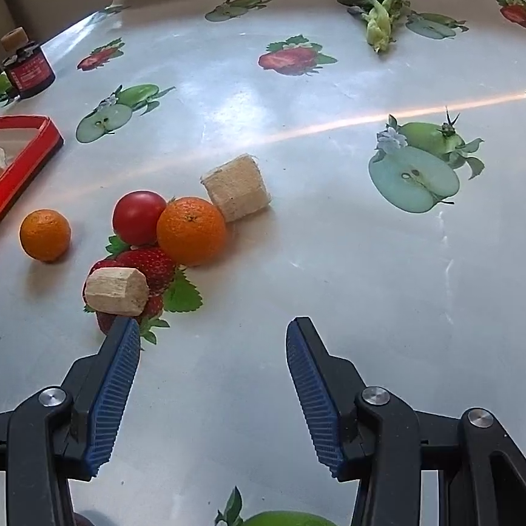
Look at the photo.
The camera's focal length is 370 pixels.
Query: Can you estimate how far the orange located at (192, 231) is from the tomato located at (138, 212) in cm? Just the number.
Result: 4.1
Query: Would you mind estimating how wide the orange located at (192, 231) is in cm? Just the number.
Result: 3.6
Query: the depth at the orange located at (192, 231) in cm? Just the number.
Result: 18.5
